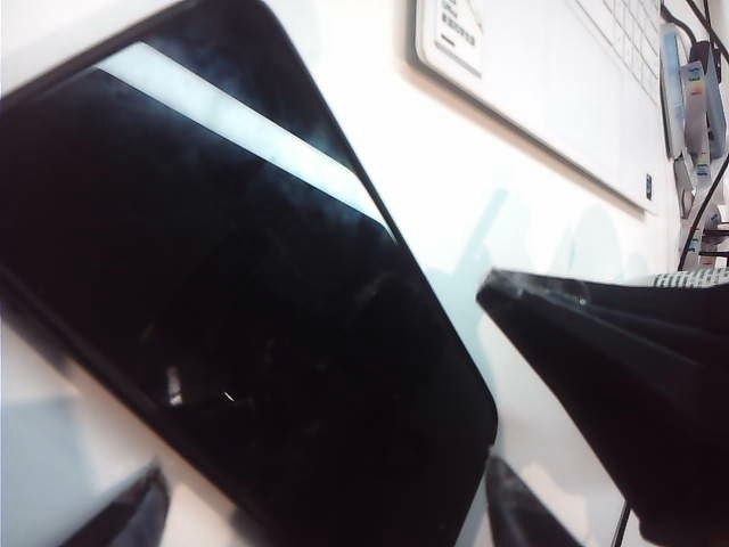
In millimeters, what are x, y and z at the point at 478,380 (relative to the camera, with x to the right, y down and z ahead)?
(36, 36, 178)

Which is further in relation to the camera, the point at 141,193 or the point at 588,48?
the point at 588,48

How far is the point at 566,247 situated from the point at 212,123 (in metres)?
0.21

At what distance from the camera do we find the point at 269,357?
113 millimetres

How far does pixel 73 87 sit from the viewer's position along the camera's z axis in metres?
0.09

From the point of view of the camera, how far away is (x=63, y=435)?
0.09m

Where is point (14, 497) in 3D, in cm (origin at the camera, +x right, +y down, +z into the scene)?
(-5.9, 3.7, 8.5)

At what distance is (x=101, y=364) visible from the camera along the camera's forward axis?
0.287ft

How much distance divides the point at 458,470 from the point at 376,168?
10.0 centimetres

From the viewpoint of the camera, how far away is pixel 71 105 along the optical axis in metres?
0.09

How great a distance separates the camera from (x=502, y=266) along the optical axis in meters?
0.22

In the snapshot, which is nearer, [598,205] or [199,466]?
[199,466]

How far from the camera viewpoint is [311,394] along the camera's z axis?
0.12 metres

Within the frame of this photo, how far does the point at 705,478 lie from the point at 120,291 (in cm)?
14.3

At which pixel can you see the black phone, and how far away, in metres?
[229,309], 0.106 metres

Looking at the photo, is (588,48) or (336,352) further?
(588,48)

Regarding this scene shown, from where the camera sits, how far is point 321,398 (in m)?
0.12

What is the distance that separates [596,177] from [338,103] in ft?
0.64
